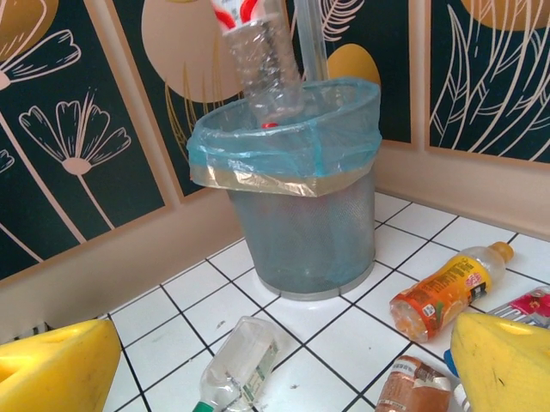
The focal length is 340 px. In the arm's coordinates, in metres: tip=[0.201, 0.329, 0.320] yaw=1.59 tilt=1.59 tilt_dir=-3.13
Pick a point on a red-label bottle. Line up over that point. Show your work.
Red-label bottle: at (259, 51)
Where the gripper would land: below the image
Offset right in the image: about -0.006 m
Offset up in the image: about 0.358 m
Image right, in the arm's axes = (cos(yaw), sin(yaw)) = (cos(1.59), sin(1.59)) = (-0.019, 1.000)
Image up, in the arm's axes = (-sin(yaw), cos(yaw)) = (-1.000, -0.019)
Move = offset right * image right + offset up * image up = -0.006 * (-0.019, 1.000) + 0.358 * (-1.000, -0.019) = (-0.358, -0.013) m
Target = tip + move = (0.201, 0.329) + (-0.358, -0.013) = (-0.157, 0.316) m
Distance to move = sqrt((-0.358)^2 + (-0.013)^2) = 0.358 m
Lined up before the move (within 0.02 m)? 0.358 >= 0.02, so no
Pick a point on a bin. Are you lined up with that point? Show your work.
Bin: at (301, 233)
Where the gripper would land: below the image
Offset right in the image: about 0.002 m
Offset up in the image: about 0.316 m
Image right, in the arm's axes = (cos(yaw), sin(yaw)) = (cos(1.59), sin(1.59)) = (-0.019, 1.000)
Image up, in the arm's axes = (-sin(yaw), cos(yaw)) = (-1.000, -0.019)
Move = offset right * image right + offset up * image up = 0.002 * (-0.019, 1.000) + 0.316 * (-1.000, -0.019) = (-0.316, -0.004) m
Target = tip + move = (0.201, 0.329) + (-0.316, -0.004) = (-0.115, 0.325) m
Distance to move = sqrt((-0.316)^2 + (-0.004)^2) = 0.316 m
Lined up (within 0.02 m)? 0.316 >= 0.02, so no
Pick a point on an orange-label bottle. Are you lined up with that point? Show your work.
Orange-label bottle: at (438, 300)
Where the gripper would land: below the image
Offset right in the image: about 0.151 m
Offset up in the image: about 0.252 m
Image right, in the arm's axes = (cos(yaw), sin(yaw)) = (cos(1.59), sin(1.59)) = (-0.019, 1.000)
Image up, in the arm's axes = (-sin(yaw), cos(yaw)) = (-1.000, -0.019)
Move = offset right * image right + offset up * image up = 0.151 * (-0.019, 1.000) + 0.252 * (-1.000, -0.019) = (-0.255, 0.146) m
Target = tip + move = (0.201, 0.329) + (-0.255, 0.146) = (-0.054, 0.475) m
Distance to move = sqrt((-0.255)^2 + 0.146^2) = 0.294 m
Lined up (within 0.02 m)? 0.294 >= 0.02, so no
